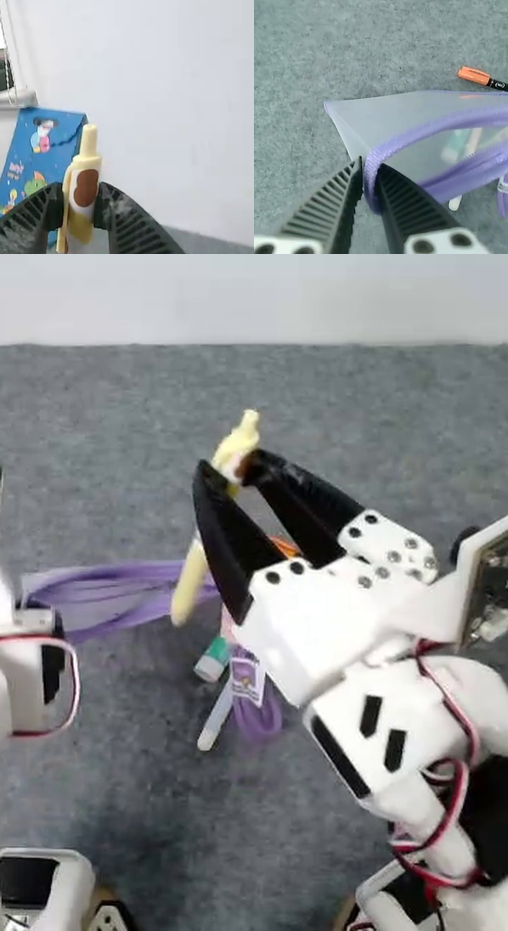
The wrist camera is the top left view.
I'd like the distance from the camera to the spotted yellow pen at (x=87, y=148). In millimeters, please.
116
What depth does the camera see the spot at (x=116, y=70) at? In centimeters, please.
53.8
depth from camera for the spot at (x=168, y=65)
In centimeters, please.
48.9
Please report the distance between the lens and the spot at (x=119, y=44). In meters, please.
0.518
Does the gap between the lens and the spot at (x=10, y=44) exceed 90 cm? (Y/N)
N
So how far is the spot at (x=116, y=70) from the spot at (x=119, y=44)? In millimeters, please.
46
